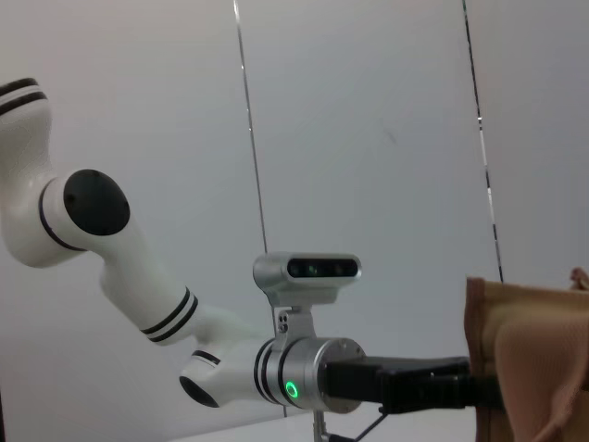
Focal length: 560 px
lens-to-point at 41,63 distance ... 81.6 centimetres
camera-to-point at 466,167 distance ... 95.8 centimetres
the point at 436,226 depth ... 94.1 centimetres
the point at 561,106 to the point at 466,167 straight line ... 17.4 centimetres
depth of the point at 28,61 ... 81.1 centimetres
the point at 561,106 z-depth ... 85.2 centimetres
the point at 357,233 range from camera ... 91.2 centimetres
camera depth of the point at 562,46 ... 84.4 centimetres
